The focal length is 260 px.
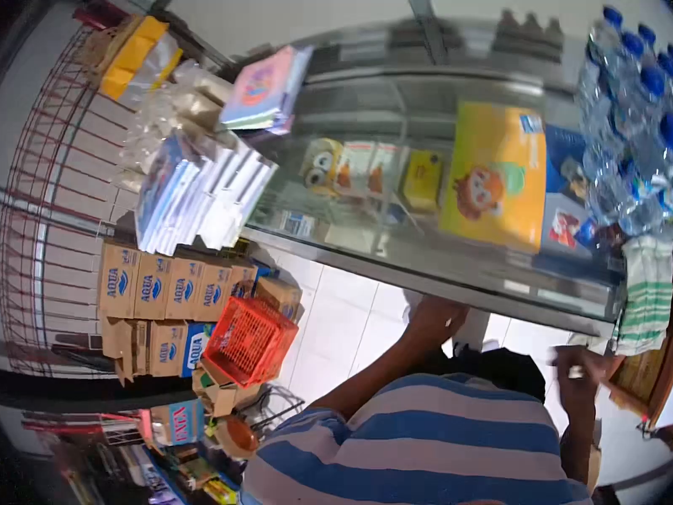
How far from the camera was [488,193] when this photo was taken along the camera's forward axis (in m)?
0.407

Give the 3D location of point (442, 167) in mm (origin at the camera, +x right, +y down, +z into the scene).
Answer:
(253, -203, 562)

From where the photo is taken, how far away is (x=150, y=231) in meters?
0.405

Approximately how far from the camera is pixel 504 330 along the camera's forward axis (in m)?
1.108

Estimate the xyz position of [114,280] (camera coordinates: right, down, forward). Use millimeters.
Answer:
(-1089, 151, 909)

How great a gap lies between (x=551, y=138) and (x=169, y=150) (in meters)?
0.769

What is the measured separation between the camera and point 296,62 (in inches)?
18.54

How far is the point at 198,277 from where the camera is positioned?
1.332m

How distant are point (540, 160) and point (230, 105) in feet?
2.235

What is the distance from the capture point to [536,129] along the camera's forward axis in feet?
1.169

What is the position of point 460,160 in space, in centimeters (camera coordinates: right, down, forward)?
(23.9, -17.7, 43.7)

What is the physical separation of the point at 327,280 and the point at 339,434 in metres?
1.433

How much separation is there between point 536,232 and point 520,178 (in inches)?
4.19

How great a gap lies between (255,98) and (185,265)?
1088 millimetres

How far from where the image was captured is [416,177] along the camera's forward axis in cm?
57.6

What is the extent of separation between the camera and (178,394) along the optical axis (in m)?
1.307

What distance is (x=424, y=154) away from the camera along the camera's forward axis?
0.569 metres

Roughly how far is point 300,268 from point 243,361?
777 millimetres
